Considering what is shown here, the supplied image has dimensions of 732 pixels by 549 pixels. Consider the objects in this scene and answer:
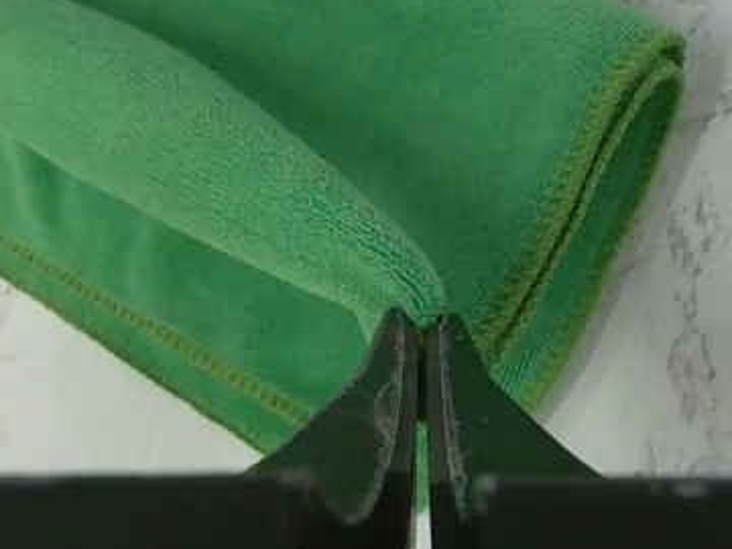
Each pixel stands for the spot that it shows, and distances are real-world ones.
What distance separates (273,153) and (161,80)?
0.131ft

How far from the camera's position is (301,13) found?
22.1 centimetres

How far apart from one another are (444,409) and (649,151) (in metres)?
0.123

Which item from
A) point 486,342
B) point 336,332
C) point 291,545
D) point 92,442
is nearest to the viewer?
point 291,545

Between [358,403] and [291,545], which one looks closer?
[291,545]

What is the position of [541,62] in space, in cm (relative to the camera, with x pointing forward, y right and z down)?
(18.9, 4.3, -5.2)

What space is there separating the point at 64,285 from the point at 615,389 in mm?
177

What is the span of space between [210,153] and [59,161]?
1.98 inches

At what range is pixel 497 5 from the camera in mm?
196

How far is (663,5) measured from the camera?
19.8cm

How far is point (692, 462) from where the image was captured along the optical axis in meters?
0.196

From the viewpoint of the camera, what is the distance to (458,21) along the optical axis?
20.1cm

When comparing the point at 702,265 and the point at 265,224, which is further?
the point at 702,265

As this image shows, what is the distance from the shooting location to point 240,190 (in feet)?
0.569

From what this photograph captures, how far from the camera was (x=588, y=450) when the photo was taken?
0.677ft

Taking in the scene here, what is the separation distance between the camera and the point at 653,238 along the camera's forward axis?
20.0 cm

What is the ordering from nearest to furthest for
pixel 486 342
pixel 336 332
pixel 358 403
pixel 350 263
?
1. pixel 358 403
2. pixel 350 263
3. pixel 486 342
4. pixel 336 332

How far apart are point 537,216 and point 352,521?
0.151m

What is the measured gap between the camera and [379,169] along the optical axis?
0.684ft

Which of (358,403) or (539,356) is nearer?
(358,403)

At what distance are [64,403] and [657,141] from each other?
0.673 ft

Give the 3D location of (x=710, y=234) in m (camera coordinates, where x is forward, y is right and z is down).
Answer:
(0.194, 0.087, -0.010)

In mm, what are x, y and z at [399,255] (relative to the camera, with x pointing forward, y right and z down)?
(152, 7, -4)
